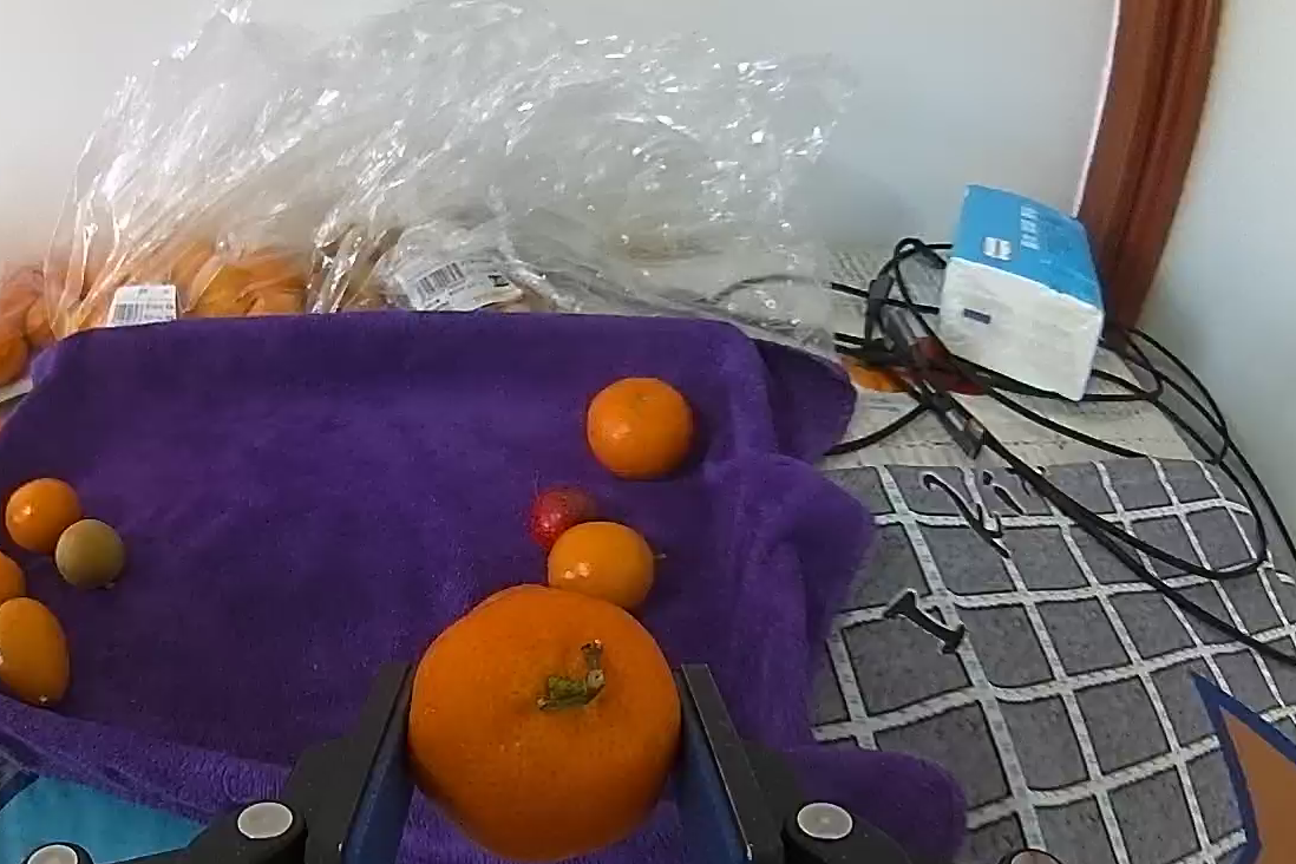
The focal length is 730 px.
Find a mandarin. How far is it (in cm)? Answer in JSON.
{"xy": [639, 427], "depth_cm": 25.9}
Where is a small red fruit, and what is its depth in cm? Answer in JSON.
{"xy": [562, 512], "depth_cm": 24.0}
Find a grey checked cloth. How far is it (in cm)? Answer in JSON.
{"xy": [1061, 593], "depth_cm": 22.7}
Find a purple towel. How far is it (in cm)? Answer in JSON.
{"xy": [340, 451], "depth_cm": 29.0}
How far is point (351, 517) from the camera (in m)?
0.264
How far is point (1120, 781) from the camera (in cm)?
16.9
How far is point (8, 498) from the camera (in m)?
0.256
